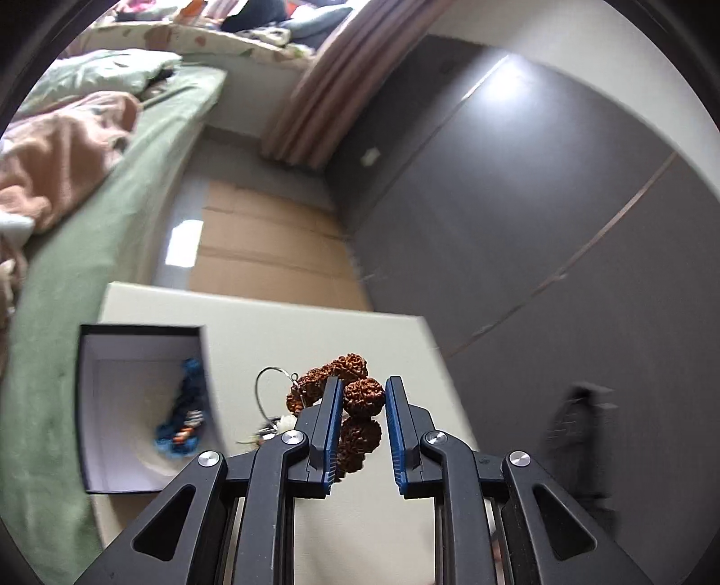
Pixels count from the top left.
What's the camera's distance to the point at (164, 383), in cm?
Around 18.4 cm.

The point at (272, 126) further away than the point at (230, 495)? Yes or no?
yes

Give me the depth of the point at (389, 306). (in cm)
Depth: 104.0 cm.

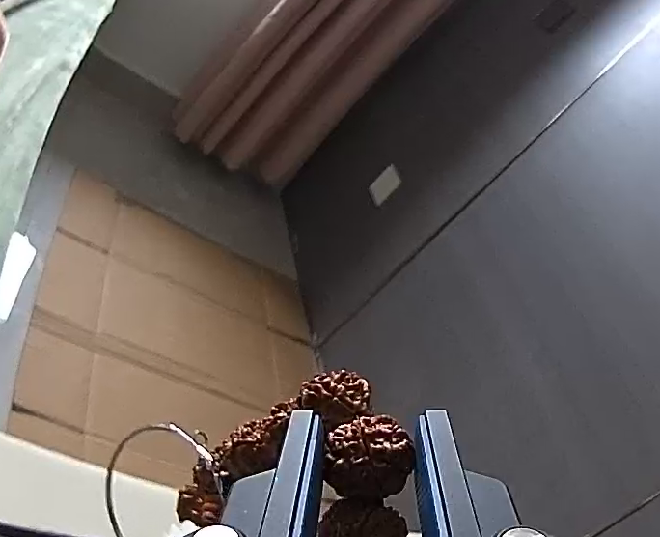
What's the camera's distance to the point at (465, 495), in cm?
Around 9.2 cm.

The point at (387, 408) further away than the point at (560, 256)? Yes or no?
yes

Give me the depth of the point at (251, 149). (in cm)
Depth: 171.4 cm.

